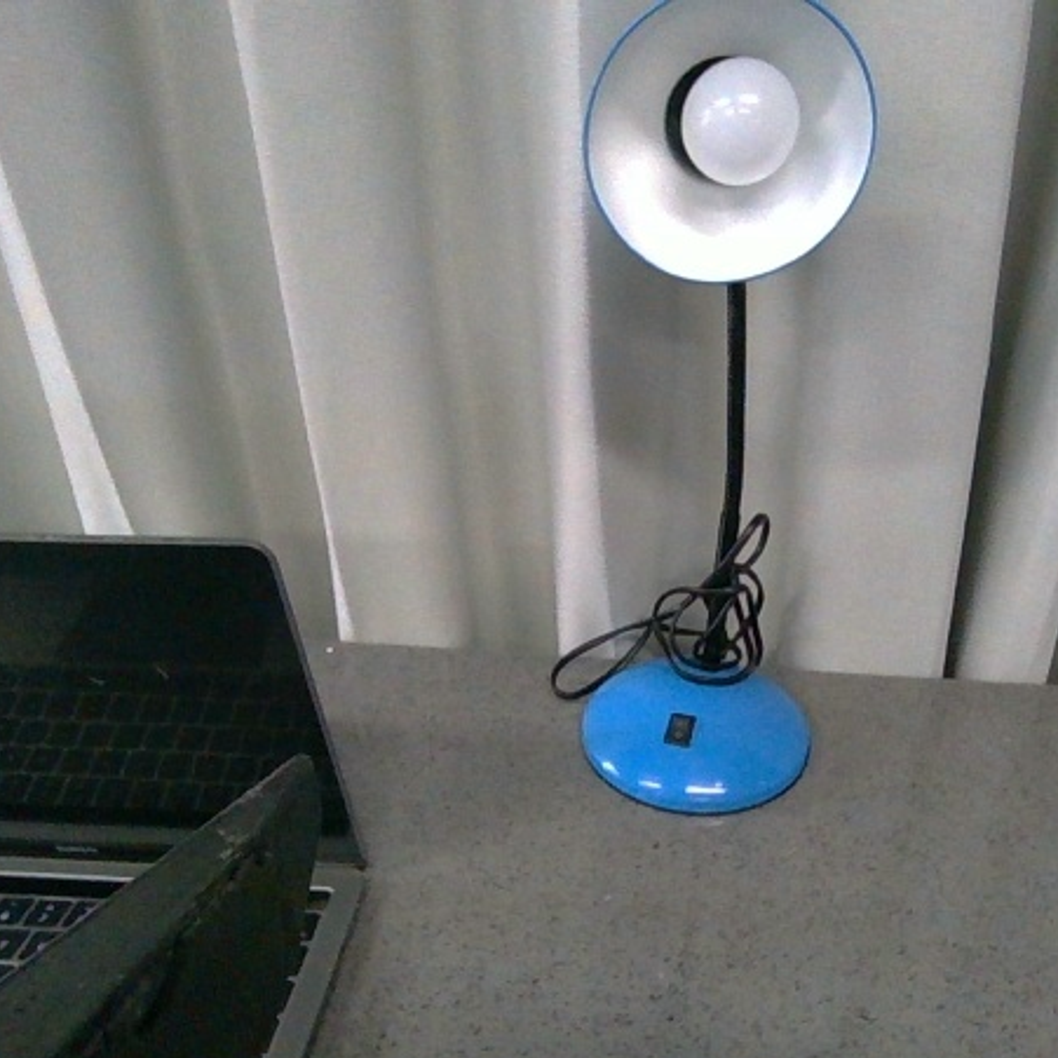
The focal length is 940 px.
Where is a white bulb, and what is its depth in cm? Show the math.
Pixel: (730, 123)
Edges: (679, 121), (798, 121)
Size in pixels = 798 - 679 = 119 px
Physical size ≈ 4.8 cm
Distance = focal length × physical size / size in pixels = 940 × 4.8 / 119 = 37.9 cm
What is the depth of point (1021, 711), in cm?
60.0
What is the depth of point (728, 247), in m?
0.40
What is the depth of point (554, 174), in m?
0.49
